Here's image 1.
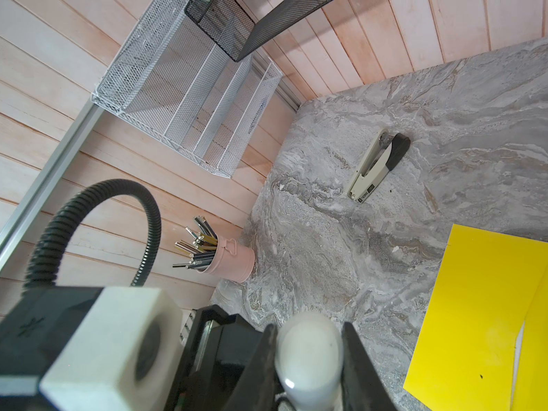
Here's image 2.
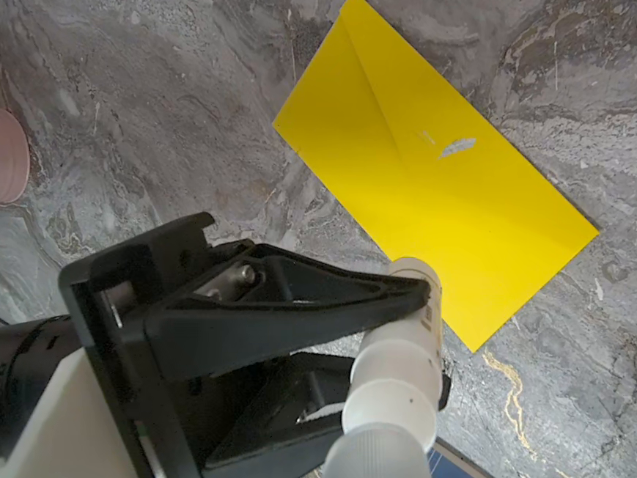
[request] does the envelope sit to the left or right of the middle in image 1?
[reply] Right.
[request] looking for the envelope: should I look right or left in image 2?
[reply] Right.
